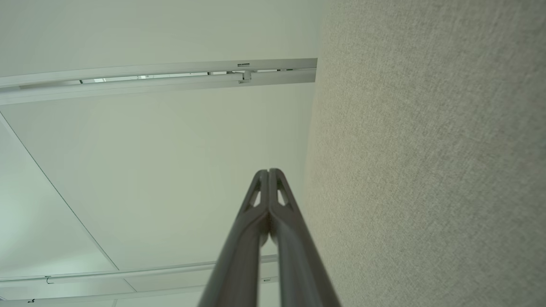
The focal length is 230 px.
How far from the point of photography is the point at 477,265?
13.5cm

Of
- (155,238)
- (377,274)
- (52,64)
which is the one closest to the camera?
(377,274)

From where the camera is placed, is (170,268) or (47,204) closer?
(47,204)

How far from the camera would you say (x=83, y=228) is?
2.977 ft

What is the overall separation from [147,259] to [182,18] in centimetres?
106.2

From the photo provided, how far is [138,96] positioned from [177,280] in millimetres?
1038

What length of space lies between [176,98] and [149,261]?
2.835 ft

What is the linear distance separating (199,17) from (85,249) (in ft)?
3.580

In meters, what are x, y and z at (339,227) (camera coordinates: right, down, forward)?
(0.090, 0.102, 0.325)

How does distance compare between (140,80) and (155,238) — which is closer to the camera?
(140,80)

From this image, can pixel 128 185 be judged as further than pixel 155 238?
No

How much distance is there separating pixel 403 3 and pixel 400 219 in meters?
0.169

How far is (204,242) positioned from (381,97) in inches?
41.61

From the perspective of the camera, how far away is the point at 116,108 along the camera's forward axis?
66.0 cm

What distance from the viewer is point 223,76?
665mm

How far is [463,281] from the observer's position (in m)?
0.145

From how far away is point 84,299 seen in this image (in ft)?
4.017

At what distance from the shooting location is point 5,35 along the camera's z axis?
514 mm

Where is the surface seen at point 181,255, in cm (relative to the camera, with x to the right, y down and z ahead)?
(-44.4, 49.1, 110.1)

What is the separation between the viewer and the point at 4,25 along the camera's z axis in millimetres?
503

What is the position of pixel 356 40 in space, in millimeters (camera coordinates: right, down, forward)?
(90, -123, 261)

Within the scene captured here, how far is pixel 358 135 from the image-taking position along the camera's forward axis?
25.9 centimetres

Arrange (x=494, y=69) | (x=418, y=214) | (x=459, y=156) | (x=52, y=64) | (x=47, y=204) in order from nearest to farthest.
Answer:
(x=494, y=69) < (x=459, y=156) < (x=418, y=214) < (x=52, y=64) < (x=47, y=204)
